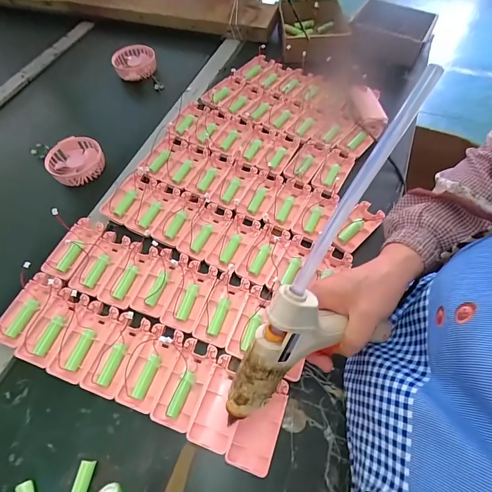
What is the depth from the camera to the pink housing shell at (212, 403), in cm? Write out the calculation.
Opposite edges: (230, 356), (193, 443)
True size across the line of sight: about 10.6 cm
Size in pixels = sqrt((230 - 193)^2 + (443 - 356)^2) = 95 px
Focal length: about 340 px
Depth = focal length * true size / size in pixels = 340 * 10.6 / 95 = 37.9 cm
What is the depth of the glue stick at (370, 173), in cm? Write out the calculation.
Opposite edges: (437, 64), (292, 292)
True size across the line of sight: about 20.1 cm
Size in pixels = sqrt((437 - 292)^2 + (292 - 64)^2) = 270 px
Depth = focal length * true size / size in pixels = 340 * 20.1 / 270 = 25.3 cm
